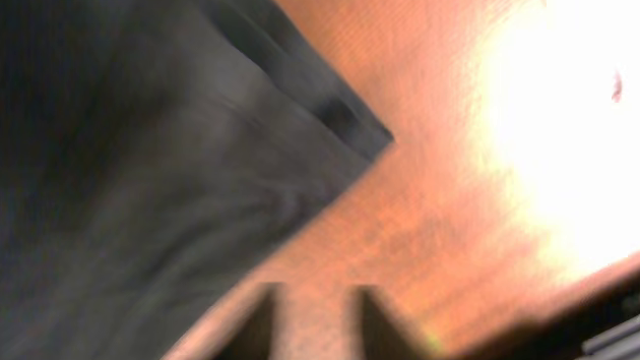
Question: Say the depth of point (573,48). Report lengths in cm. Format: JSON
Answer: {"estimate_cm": 15.7}

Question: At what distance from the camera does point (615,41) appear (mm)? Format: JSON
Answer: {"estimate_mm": 155}

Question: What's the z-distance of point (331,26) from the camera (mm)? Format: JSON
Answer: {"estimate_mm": 156}

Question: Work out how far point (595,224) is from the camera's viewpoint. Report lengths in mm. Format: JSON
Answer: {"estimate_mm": 196}

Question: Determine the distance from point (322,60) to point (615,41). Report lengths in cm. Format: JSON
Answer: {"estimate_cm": 13.8}

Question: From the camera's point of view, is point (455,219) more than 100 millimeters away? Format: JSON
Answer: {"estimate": true}

